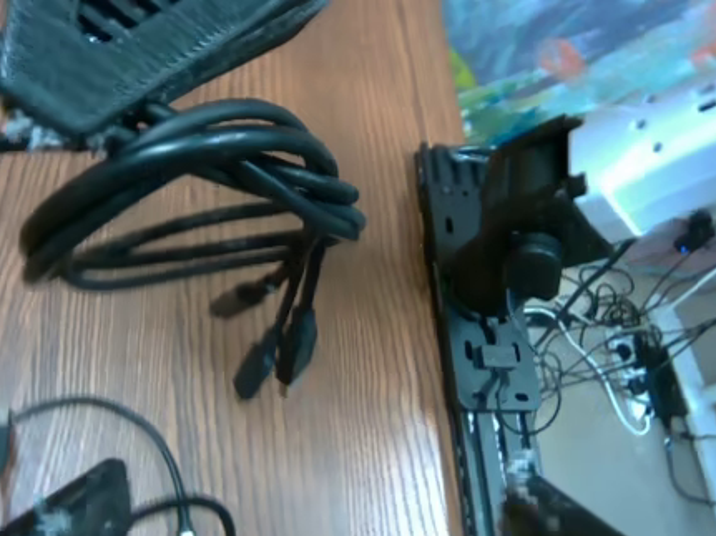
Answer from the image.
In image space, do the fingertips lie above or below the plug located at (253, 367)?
Below.

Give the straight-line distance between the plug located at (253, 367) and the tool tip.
29.2 cm.

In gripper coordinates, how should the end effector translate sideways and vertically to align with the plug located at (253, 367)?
5.2 cm to the left; 13.9 cm down.

